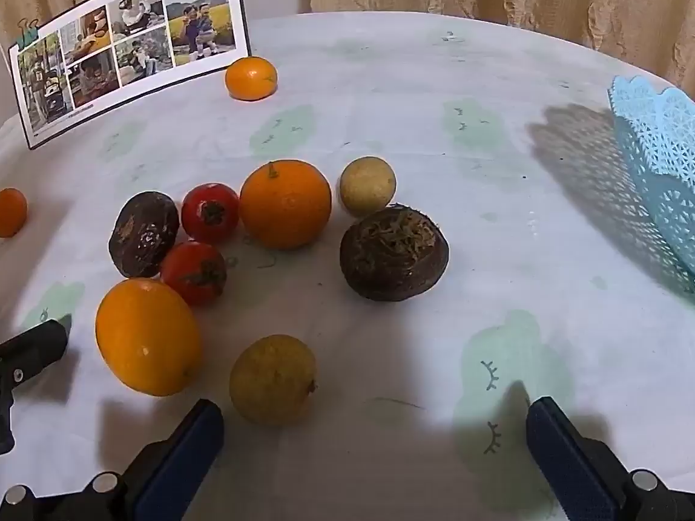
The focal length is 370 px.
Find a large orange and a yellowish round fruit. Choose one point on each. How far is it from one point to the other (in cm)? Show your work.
Large orange: at (149, 335), depth ~ 9.8 cm
Yellowish round fruit: at (272, 378), depth ~ 10.0 cm
Offset across the image ~ 4.1 cm
Depth offset = 10.0 - 9.8 = 0.2 cm
Total distance = sqrt(offset across the image**2 + depth offset**2) = sqrt(4.1**2 + 0.2**2) = 4.1 cm
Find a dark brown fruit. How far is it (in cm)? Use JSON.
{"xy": [395, 252], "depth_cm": 12.7}
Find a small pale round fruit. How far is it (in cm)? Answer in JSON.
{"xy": [367, 185], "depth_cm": 15.5}
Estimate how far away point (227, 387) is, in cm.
12.0
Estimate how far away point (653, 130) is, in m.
0.186
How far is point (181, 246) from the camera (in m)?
0.129
